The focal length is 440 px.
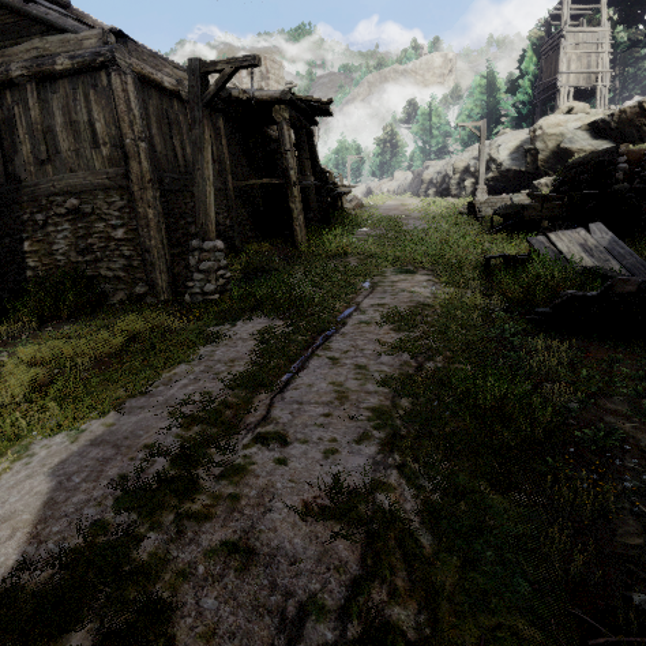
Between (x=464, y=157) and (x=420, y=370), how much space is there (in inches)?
1277

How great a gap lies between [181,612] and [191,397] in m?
2.56

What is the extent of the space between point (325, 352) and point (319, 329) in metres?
0.78

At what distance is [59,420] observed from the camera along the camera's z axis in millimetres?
4727

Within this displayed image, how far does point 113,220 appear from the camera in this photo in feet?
30.2

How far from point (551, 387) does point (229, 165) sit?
11.9 m

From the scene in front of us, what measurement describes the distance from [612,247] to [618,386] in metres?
4.74

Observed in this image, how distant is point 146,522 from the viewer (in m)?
3.20

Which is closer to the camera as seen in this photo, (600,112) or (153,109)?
(153,109)

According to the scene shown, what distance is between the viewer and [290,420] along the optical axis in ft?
14.6

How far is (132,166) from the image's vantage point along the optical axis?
8736 mm

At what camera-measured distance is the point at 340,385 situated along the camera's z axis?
5067 millimetres

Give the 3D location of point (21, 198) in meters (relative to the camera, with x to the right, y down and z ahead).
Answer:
(-6.79, -2.82, 9.44)

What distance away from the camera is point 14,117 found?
9.06m

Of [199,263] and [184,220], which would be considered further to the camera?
[184,220]

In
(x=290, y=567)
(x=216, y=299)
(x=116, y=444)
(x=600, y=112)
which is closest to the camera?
(x=290, y=567)

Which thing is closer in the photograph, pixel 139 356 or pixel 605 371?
pixel 605 371

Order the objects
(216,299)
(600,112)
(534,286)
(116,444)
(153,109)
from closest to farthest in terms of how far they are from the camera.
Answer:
(116,444) < (534,286) < (216,299) < (153,109) < (600,112)

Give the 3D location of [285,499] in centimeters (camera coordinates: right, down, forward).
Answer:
(-29, 130, 340)

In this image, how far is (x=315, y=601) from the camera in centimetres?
261

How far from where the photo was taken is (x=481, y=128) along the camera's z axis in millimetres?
23387

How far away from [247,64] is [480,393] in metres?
7.10

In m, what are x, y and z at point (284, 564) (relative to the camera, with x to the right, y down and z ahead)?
(-0.25, 1.48, 2.86)
